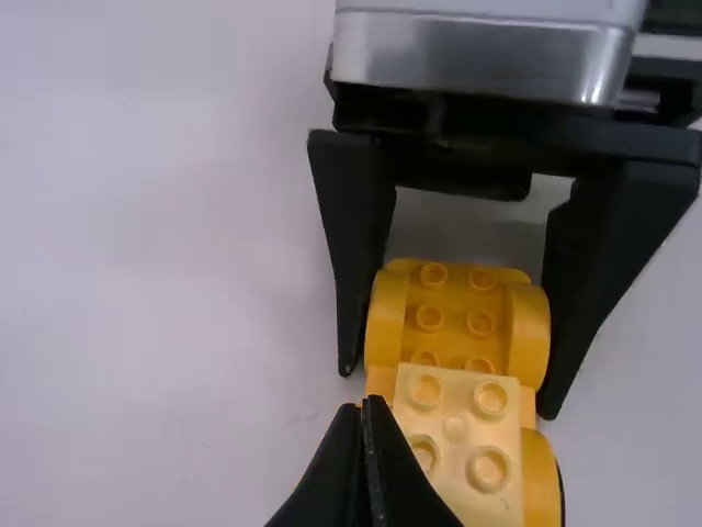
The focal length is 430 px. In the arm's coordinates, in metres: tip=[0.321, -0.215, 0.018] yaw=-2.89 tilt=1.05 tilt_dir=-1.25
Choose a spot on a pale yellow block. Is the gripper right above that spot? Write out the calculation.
Pale yellow block: at (461, 434)
Going straight down, the gripper lands at: (384, 464)
Gap right in the picture: about 0.023 m
Gap up in the picture: about -0.001 m
Picture right, in the arm's axes = (cos(yaw), sin(yaw)) = (cos(-2.89), sin(-2.89)) = (-0.969, -0.249)
Picture up, in the arm's axes = (-sin(yaw), cos(yaw)) = (0.249, -0.969)
Move = gap right * picture right + gap up * picture up = 0.023 * (-0.969, -0.249) + (-0.001) * (0.249, -0.969) = (-0.023, -0.005) m
Target = tip + move = (0.321, -0.215) + (-0.023, -0.005) = (0.298, -0.220) m
Length of the move = sqrt((-0.023)^2 + (-0.005)^2) = 0.024 m
Lined up (within 0.02 m)? 0.024 >= 0.02, so no
